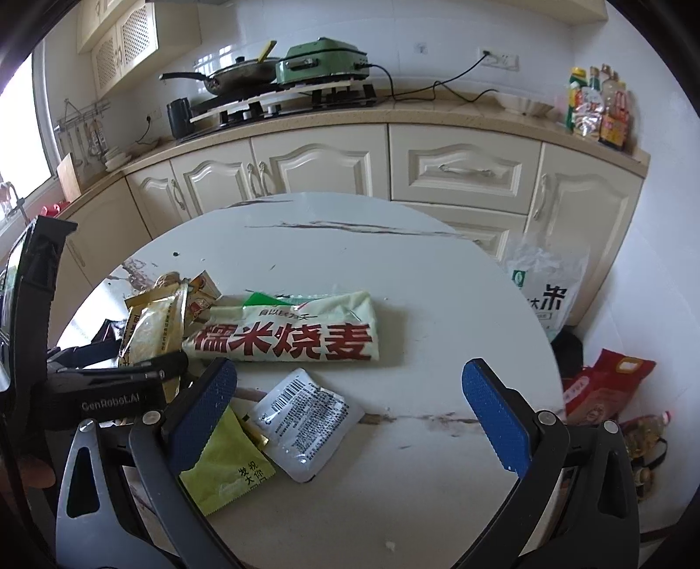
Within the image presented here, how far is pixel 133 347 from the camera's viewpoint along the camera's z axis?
0.516ft

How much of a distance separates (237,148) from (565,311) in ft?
3.763

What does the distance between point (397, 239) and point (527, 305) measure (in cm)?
14.6

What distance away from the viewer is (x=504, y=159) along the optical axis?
540 mm

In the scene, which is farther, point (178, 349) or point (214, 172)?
point (214, 172)

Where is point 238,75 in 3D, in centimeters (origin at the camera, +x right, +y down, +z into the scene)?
(-37.6, -71.3, 68.1)

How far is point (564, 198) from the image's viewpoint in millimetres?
539

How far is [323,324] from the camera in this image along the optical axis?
0.183 meters

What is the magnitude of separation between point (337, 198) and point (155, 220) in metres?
1.119

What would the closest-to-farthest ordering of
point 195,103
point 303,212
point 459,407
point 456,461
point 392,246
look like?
point 456,461 < point 459,407 < point 392,246 < point 303,212 < point 195,103

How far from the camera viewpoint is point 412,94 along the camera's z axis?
34.35 inches

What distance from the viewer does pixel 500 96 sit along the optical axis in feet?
2.309

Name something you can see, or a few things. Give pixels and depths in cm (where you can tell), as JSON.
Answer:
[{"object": "cream packet", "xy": [289, 333], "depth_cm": 17.5}, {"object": "white sachet", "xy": [306, 420], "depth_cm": 13.7}, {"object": "rice bag", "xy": [547, 289], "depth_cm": 64.3}, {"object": "red bag", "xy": [608, 385]}, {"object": "green packet", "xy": [223, 468], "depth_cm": 11.0}]

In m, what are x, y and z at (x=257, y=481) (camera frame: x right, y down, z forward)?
(-0.047, 0.106, 0.110)

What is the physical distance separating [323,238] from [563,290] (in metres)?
0.759

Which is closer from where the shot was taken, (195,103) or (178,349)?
(178,349)

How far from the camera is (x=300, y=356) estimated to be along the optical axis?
0.166 metres

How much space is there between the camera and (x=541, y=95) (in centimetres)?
71.4
